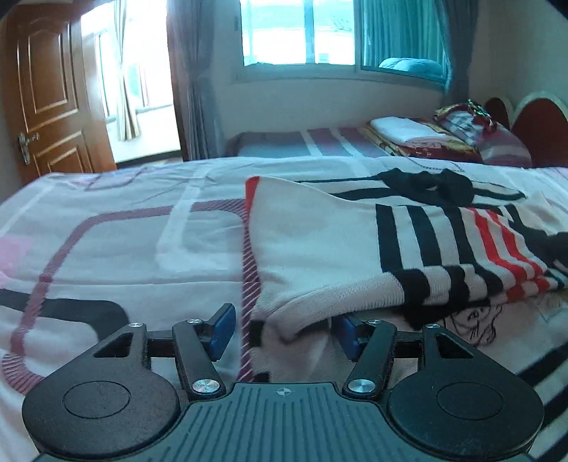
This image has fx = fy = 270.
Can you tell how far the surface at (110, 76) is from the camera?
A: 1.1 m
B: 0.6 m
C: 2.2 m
C
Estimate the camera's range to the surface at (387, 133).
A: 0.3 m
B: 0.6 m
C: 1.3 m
C
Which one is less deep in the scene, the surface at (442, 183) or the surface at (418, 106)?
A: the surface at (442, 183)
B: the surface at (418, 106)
A
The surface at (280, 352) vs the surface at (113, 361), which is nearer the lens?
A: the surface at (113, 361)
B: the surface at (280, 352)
A
